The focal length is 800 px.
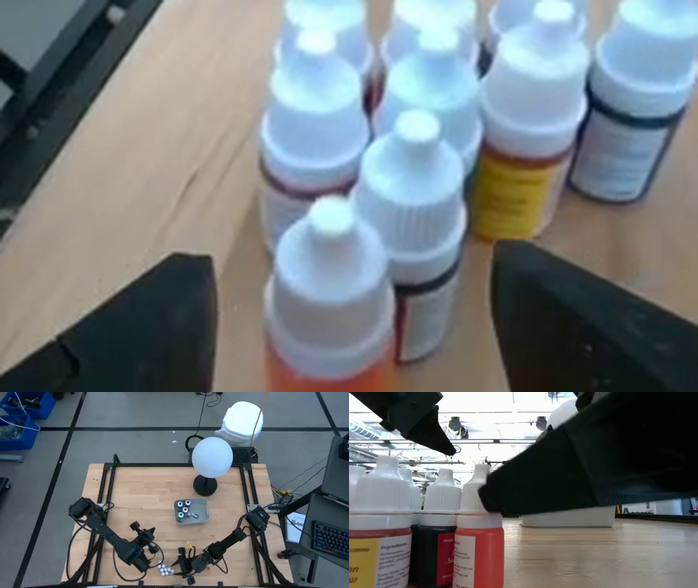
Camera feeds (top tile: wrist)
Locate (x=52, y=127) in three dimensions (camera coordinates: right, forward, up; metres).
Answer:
(-0.066, 0.172, 0.015)

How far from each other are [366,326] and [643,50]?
2.82 inches

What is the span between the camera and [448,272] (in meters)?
0.122

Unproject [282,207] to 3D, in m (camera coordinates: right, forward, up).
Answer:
(-0.011, 0.135, -0.002)

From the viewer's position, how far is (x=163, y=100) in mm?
178

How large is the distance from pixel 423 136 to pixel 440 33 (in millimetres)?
26

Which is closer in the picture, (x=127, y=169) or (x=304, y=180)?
(x=304, y=180)

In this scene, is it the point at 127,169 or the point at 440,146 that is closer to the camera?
the point at 440,146

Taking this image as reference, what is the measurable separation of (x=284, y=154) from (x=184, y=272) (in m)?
0.037

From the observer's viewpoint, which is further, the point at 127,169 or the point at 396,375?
the point at 127,169

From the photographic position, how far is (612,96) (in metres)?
0.144

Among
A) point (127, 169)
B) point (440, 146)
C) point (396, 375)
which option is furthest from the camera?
point (127, 169)

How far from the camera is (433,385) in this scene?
0.136 m

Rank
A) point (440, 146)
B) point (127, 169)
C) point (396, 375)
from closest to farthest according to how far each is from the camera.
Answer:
point (440, 146), point (396, 375), point (127, 169)

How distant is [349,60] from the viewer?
134mm

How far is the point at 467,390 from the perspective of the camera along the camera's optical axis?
0.136 m

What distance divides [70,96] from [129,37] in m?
0.024

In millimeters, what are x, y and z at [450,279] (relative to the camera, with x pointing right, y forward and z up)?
(15, 125, -12)

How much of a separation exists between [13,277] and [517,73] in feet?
0.318

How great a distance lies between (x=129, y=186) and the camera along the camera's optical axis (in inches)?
6.34

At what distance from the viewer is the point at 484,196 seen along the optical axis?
0.146 m

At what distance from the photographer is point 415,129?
10.8cm
